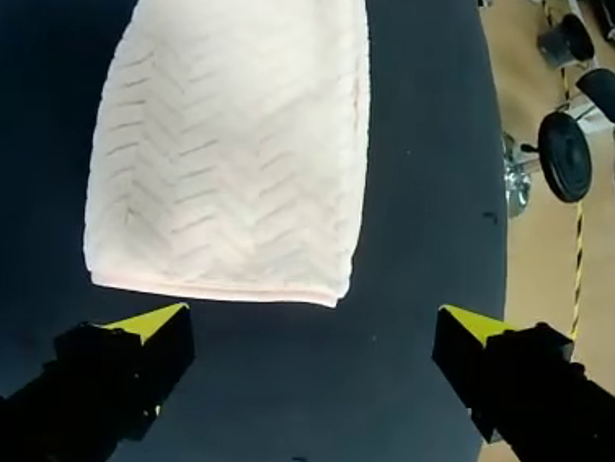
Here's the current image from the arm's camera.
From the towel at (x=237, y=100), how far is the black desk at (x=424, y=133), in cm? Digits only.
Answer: 16.2
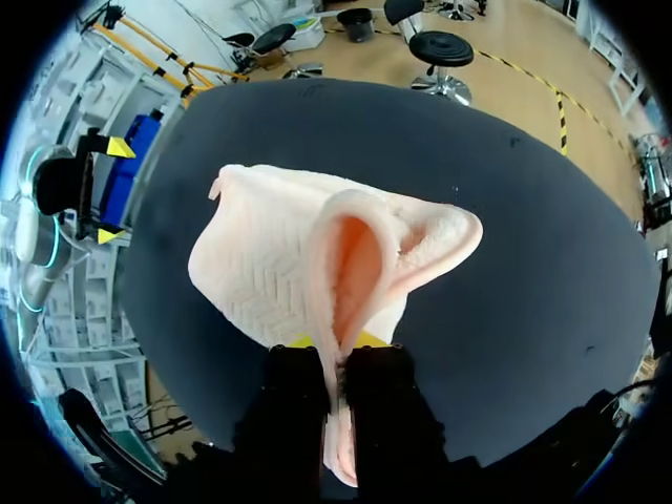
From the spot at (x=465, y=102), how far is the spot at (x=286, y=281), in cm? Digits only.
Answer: 132.1
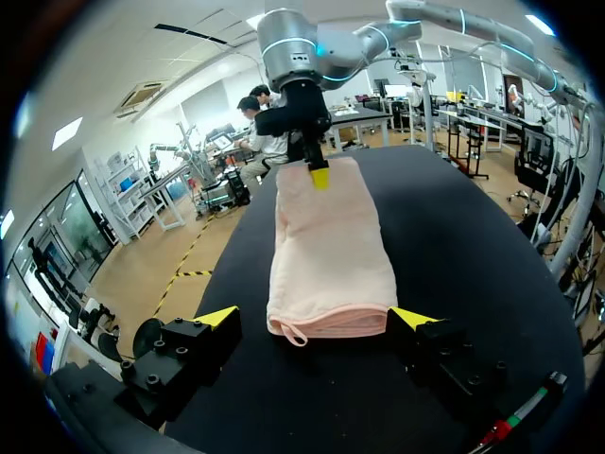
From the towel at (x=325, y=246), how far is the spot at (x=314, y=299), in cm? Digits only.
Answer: 9.8
